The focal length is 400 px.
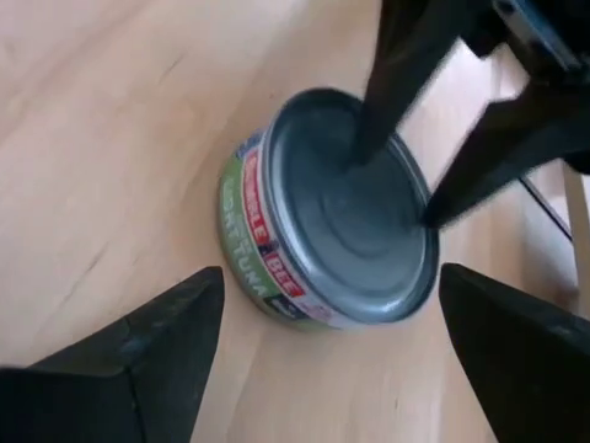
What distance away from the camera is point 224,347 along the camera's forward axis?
4.81 inches

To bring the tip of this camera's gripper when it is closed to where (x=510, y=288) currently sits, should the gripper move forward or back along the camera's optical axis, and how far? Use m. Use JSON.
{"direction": "back", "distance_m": 0.022}

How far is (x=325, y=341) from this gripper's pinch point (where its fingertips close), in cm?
4.7

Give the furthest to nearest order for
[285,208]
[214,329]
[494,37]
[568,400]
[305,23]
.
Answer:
[305,23] > [494,37] > [285,208] > [214,329] > [568,400]

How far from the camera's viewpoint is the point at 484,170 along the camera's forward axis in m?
0.151

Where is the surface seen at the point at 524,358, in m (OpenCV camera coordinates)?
(0.041, 0.025, 0.072)

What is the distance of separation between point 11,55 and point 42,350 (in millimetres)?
81

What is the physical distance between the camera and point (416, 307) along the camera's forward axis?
138 millimetres

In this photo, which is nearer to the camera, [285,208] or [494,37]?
[285,208]

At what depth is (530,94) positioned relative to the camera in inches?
6.54

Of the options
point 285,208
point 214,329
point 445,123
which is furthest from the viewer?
point 445,123

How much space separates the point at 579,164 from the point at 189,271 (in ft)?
0.652

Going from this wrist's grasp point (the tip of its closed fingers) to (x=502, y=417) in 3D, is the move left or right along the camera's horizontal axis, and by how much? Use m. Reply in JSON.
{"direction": "right", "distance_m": 0.033}

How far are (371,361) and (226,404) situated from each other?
0.068m

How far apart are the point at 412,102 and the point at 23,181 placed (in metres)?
0.120

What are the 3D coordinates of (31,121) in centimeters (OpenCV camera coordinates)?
(-7.2, -2.7, 10.7)

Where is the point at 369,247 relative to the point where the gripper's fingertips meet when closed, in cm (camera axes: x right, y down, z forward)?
(1.7, -1.0, 2.6)

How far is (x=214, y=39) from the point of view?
162 mm

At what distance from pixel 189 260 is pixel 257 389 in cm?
4.6

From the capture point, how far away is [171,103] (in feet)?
0.454

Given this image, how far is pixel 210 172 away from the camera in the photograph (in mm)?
140

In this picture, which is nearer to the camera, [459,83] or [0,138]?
[0,138]

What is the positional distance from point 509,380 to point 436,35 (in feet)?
0.343

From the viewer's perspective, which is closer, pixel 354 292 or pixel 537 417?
pixel 537 417

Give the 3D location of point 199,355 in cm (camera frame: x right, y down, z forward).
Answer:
(-2.1, 2.9, 8.8)

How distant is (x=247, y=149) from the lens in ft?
0.432

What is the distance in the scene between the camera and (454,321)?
0.318 feet
